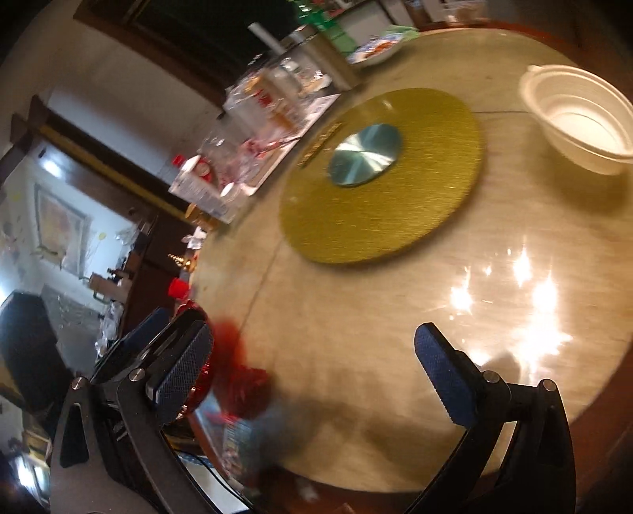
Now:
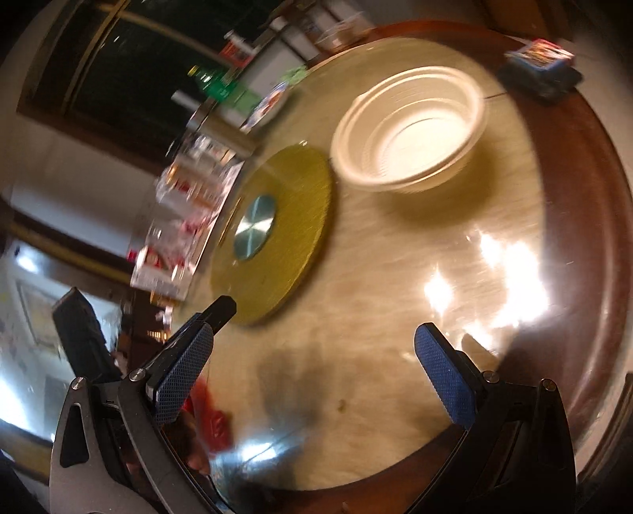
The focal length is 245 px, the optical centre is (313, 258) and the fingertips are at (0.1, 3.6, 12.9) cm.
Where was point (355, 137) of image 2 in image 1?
[539, 88]
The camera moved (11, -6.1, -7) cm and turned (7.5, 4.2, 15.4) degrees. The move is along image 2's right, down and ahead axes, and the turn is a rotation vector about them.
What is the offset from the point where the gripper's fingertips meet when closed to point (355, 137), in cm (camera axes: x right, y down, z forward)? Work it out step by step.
Same point in image 1: (539, 88)
Lens distortion: too large to triangulate
Estimated depth: about 21.8 cm
Right of the camera: about 4.1 cm
Down from the camera: about -12.0 cm
Offset = (right, down, depth) - fingertips = (4.1, -12.0, 21.8) - (0.1, 3.6, 12.9) = (4.0, -15.6, 8.9) cm
Is that point where the fingertips would close? no
